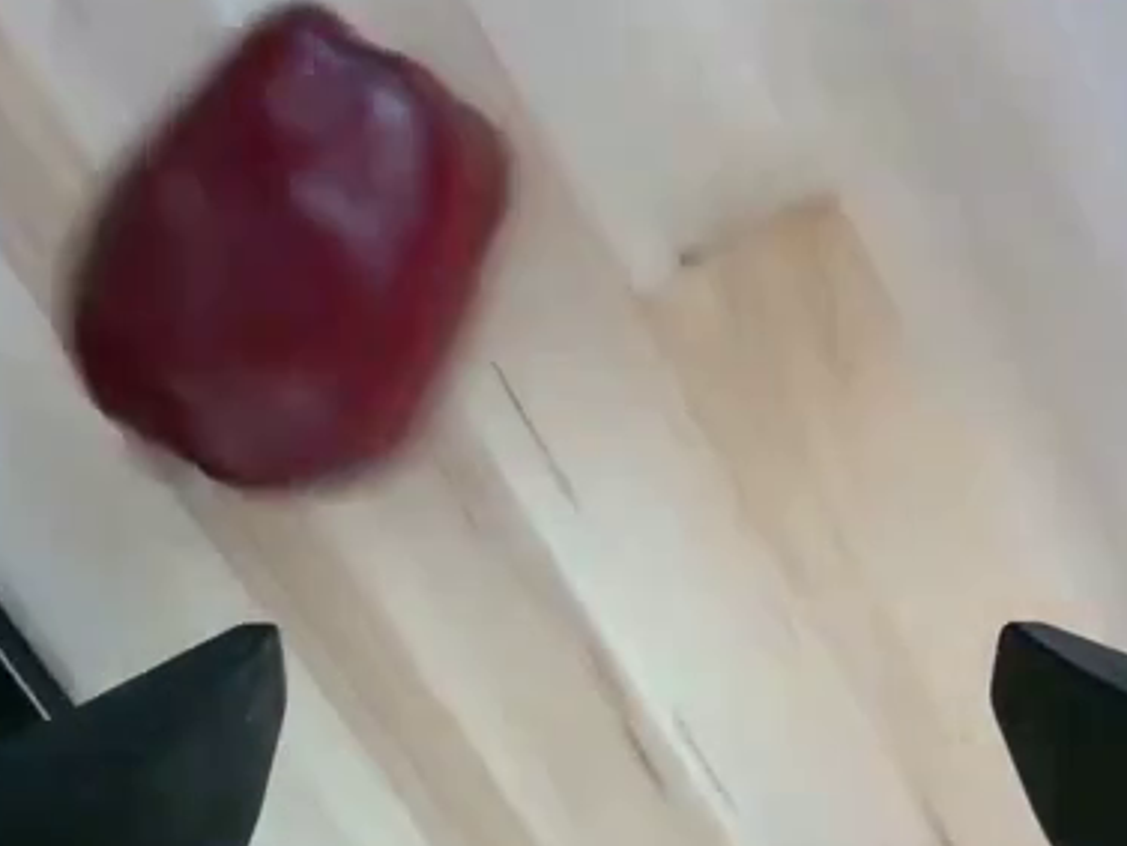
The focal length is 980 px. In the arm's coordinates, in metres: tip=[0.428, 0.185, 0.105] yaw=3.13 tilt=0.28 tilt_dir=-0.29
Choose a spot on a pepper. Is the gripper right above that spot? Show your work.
Pepper: at (285, 246)
Where the gripper would land: (759, 471)
Gap right in the picture ≈ -0.072 m
Gap up in the picture ≈ 0.046 m
Picture right, in the arm's axes = (cos(yaw), sin(yaw)) = (cos(3.13), sin(3.13)) = (-1.000, 0.012)
Picture up, in the arm's axes = (-sin(yaw), cos(yaw)) = (-0.012, -1.000)
Move = gap right * picture right + gap up * picture up = -0.072 * (-1.000, 0.012) + 0.046 * (-0.012, -1.000) = (0.071, -0.047) m
New position = tip + move = (0.428, 0.185) + (0.071, -0.047) = (0.499, 0.138) m
Length of the move = sqrt(0.071^2 + (-0.047)^2) = 0.085 m
Lined up (within 0.02 m)? 0.085 >= 0.02, so no
